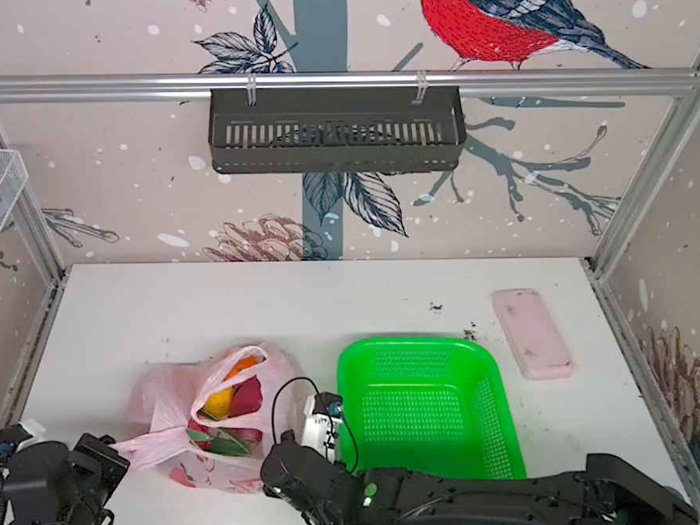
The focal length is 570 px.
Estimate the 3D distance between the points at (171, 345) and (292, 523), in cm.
42.7
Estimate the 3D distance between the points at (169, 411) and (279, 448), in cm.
21.8
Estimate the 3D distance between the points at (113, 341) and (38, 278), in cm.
29.0
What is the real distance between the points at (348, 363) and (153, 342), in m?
0.399
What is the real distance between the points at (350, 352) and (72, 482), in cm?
53.3
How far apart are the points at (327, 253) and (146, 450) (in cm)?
66.4
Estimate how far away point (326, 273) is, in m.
1.266
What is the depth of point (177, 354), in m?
1.109
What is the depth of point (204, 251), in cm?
127.3
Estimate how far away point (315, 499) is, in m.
0.612
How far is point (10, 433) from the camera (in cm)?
67.5
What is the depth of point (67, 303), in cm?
120.3
